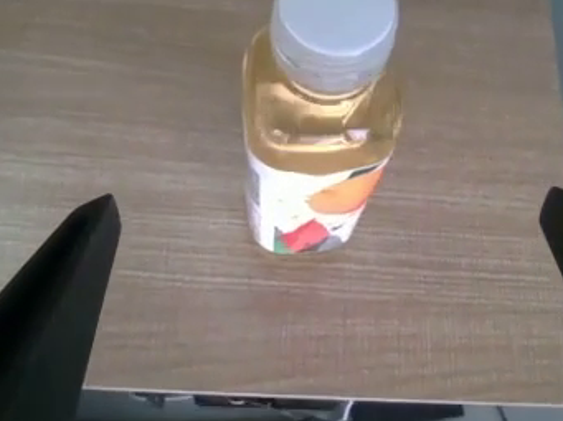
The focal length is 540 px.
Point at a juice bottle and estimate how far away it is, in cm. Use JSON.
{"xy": [321, 139], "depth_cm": 19.6}
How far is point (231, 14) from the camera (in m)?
0.372
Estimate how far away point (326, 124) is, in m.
0.192
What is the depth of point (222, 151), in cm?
34.1
